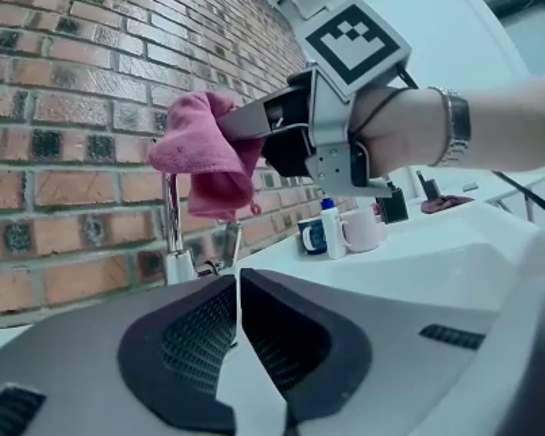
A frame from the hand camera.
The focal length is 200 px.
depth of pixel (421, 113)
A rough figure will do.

133 millimetres

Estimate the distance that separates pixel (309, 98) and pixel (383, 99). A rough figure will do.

61 millimetres

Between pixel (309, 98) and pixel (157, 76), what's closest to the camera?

pixel (309, 98)

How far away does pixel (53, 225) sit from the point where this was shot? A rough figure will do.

173 millimetres

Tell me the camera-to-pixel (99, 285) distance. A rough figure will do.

218 millimetres

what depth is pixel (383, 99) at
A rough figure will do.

139 millimetres

